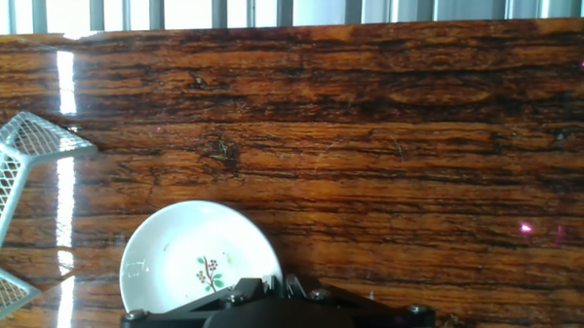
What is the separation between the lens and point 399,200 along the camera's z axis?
0.264 meters

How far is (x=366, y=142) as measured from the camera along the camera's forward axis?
263 millimetres

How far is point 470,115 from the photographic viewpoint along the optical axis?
0.829 feet

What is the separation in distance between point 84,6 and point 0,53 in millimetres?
67

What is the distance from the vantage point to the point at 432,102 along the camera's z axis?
25.5cm

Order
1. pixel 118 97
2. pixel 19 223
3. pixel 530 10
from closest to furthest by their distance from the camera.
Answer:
pixel 530 10, pixel 118 97, pixel 19 223

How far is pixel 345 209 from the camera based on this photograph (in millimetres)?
269

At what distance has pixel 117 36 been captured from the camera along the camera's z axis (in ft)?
0.910

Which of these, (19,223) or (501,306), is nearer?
(501,306)

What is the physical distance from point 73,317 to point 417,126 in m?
0.263

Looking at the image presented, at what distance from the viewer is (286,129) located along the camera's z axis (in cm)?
26.9

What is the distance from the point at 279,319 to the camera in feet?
0.350

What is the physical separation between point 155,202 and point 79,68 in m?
0.099

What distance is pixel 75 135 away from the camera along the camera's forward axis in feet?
0.931

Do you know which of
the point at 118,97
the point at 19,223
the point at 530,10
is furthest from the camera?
the point at 19,223

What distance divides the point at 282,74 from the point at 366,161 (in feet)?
0.238

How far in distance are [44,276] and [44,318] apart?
31 mm

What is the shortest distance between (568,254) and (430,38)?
14.6cm

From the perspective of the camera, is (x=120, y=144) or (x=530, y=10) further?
(x=120, y=144)

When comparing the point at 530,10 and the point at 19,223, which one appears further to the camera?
the point at 19,223

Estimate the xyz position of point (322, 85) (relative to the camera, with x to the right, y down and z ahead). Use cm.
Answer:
(1.8, -4.7, 26.3)

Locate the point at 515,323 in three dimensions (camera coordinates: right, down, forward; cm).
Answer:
(13.2, 9.4, 26.2)

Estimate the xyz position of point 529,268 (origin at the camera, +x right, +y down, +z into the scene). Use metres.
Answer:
(0.138, 0.060, 0.258)
